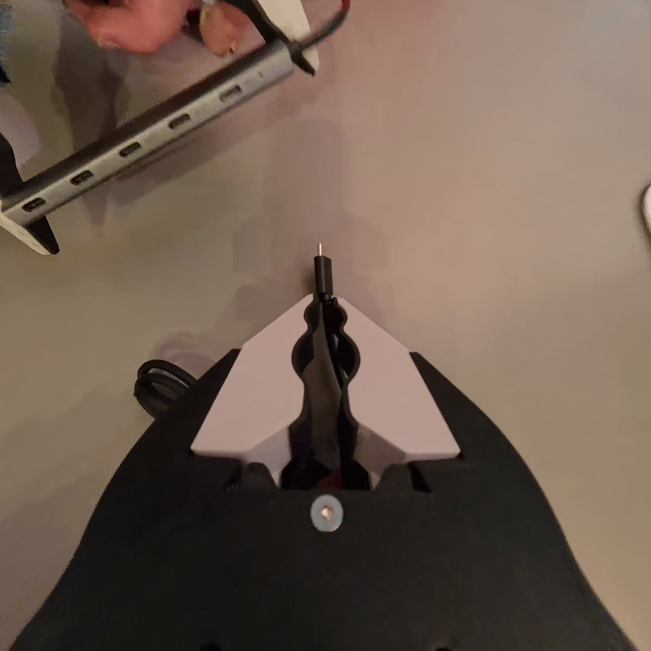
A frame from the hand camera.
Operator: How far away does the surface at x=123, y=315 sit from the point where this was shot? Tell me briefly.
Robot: Looks like 15.3 centimeters.
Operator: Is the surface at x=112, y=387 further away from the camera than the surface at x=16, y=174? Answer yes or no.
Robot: yes
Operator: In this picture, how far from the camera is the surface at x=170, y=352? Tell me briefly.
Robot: It's about 15.2 centimeters away.
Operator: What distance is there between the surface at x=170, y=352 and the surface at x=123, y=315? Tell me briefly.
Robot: I get 3.4 centimeters.
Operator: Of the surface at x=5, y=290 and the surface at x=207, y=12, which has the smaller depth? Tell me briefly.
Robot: The surface at x=207, y=12 is in front.
